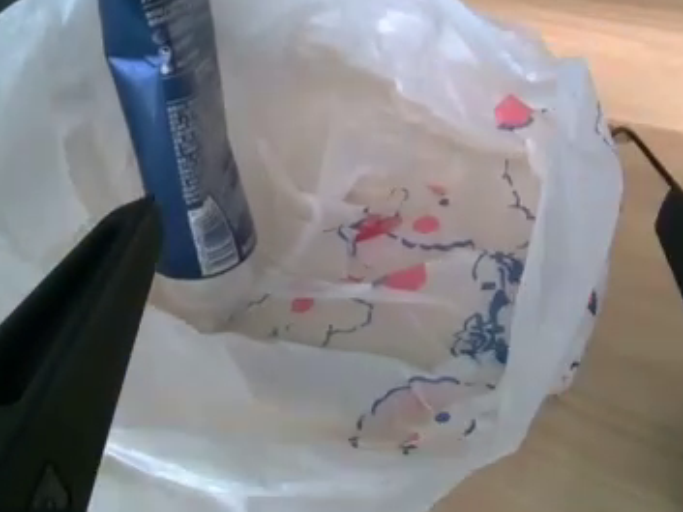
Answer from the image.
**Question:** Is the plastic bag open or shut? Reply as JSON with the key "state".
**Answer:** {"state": "open"}

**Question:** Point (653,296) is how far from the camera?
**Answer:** Point (653,296) is at a depth of 0.343 meters.

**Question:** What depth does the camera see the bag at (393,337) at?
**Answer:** Along the camera's viewing axis, the bag at (393,337) is 0.312 meters out.

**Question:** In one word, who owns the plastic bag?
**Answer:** Unknown

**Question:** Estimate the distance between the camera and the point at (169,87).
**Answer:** The point at (169,87) sits 0.265 meters from the camera.

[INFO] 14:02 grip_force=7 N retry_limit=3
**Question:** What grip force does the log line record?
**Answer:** 7 N

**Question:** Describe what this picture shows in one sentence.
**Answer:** A blue item with a barcode is in a thin white plastic bag with red and blue printing, on a light wooden surface, with black gripper fingers at the edges of the view.

